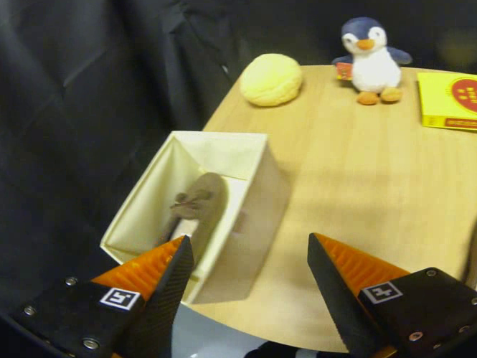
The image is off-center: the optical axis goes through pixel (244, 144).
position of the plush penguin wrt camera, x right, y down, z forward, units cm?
[27.8, -20.7, 43.5]

